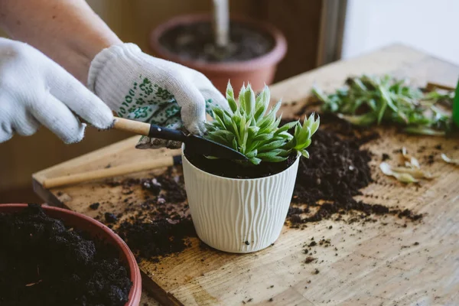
**how long is the brown pot @ [226, 69]**
Roughly 24.9 centimetres.

**How far should the jaws open to grab the white ceramic pot @ [239, 207]?**
Best guess: 11.2 centimetres.

**Quick check: the white gardening glove @ [152, 91] wider than 5 centimetres? Reply YES or NO.**
YES.

